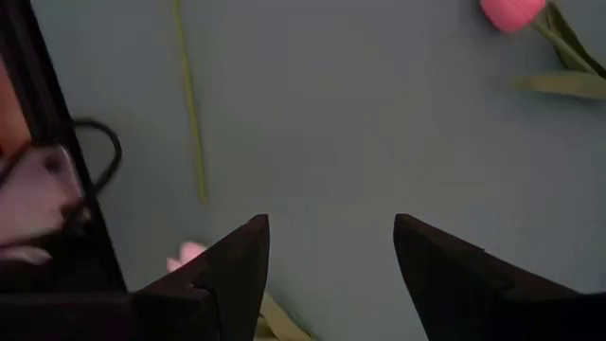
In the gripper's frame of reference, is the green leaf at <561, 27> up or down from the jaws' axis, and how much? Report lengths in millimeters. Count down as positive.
-80
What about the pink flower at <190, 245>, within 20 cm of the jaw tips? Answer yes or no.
Yes
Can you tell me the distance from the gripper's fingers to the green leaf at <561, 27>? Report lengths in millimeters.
249
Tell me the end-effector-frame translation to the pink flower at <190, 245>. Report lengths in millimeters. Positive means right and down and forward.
-95, 72, 98
